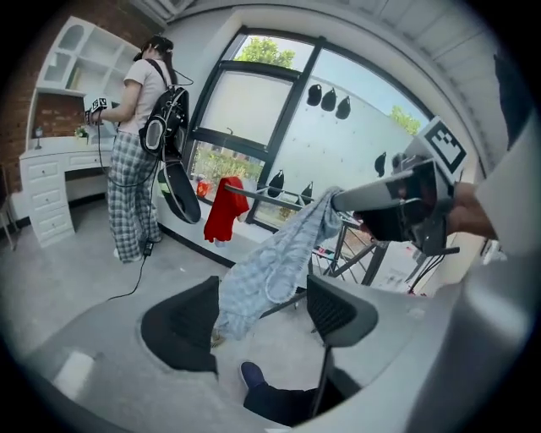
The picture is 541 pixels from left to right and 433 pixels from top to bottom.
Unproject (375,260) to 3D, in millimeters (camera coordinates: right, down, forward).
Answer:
(465, 194, 431)

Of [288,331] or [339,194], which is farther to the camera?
[288,331]

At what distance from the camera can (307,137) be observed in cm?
104.5

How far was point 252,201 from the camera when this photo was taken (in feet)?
2.52

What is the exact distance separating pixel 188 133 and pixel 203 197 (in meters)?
0.70

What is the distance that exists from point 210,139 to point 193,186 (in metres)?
0.57

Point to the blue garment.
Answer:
[275, 267]

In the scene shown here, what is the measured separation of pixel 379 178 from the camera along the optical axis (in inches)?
40.66

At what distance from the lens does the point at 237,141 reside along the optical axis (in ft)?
3.50

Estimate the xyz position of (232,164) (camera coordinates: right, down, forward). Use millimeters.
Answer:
(-345, -503, 1212)

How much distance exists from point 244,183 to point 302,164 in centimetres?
68.8

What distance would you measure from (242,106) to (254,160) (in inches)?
22.00

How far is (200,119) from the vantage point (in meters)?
1.05

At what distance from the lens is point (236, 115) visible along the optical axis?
3.389 feet

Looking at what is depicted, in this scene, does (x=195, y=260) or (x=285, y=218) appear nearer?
(x=195, y=260)

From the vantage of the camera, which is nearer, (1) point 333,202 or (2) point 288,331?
(1) point 333,202

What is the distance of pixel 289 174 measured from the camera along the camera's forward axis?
1.17 m

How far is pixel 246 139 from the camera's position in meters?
1.06
